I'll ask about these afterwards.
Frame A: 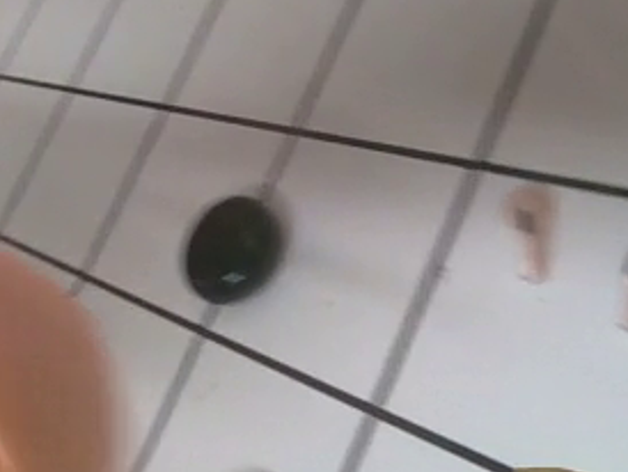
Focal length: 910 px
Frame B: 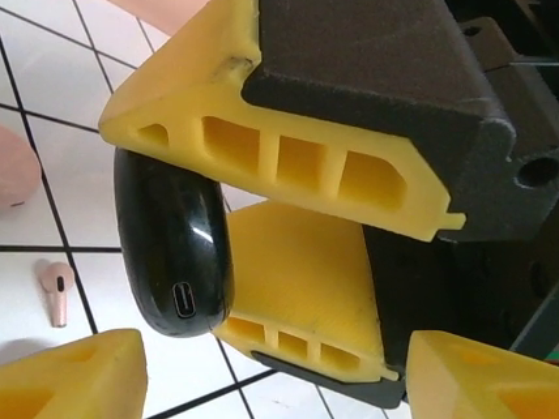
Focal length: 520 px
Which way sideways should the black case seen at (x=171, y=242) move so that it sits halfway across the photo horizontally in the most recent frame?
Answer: right
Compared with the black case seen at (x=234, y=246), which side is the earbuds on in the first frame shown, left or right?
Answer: right
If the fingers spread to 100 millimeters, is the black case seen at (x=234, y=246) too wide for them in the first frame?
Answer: no
